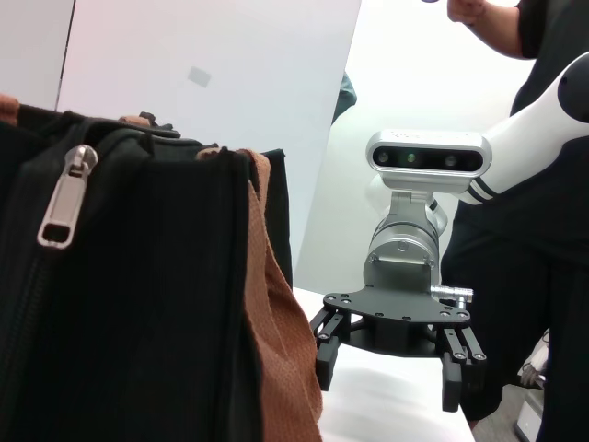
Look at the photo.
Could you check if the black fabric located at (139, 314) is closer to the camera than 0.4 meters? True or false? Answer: True.
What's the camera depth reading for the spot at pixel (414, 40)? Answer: Depth: 1.784 meters.
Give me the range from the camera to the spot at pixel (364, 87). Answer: It's 1.810 meters away.
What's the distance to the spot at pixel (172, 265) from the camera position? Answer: About 0.175 meters from the camera.
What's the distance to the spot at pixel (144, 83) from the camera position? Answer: The camera is 0.818 meters from the spot at pixel (144, 83).
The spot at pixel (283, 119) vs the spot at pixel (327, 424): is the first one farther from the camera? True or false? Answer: True.
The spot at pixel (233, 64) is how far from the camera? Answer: About 0.804 meters.
